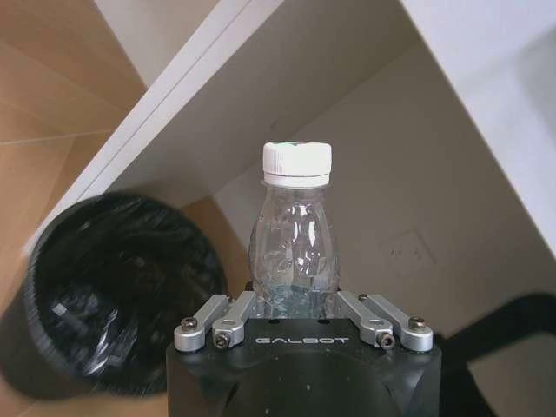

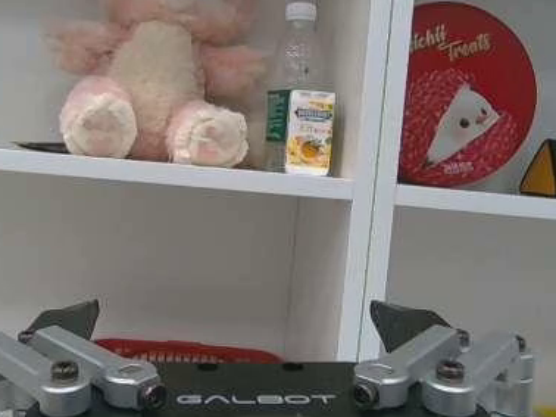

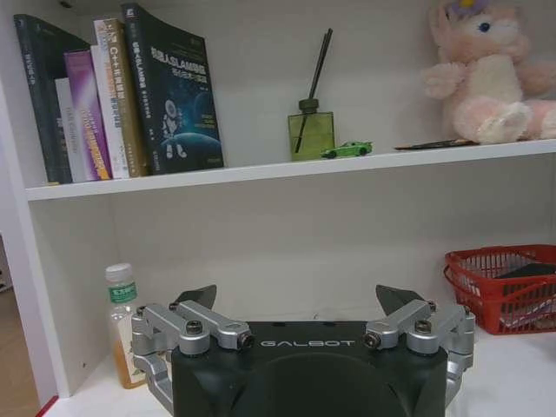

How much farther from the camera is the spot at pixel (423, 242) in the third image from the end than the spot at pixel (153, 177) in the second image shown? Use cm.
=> 22.1 cm.
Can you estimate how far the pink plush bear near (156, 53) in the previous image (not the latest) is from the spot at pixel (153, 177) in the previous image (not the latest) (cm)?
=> Approx. 17.5 cm.
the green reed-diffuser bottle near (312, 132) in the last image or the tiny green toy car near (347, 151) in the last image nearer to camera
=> The tiny green toy car.
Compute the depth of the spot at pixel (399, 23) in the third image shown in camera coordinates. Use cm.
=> Approx. 67.1 cm.
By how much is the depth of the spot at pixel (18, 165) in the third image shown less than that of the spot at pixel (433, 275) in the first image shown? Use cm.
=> 21.6 cm.
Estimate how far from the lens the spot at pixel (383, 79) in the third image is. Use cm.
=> Approx. 69.0 cm.
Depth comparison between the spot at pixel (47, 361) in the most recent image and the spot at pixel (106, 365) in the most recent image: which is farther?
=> The spot at pixel (47, 361) in the most recent image.
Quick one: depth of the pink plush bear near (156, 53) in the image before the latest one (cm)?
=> Approx. 59.0 cm.
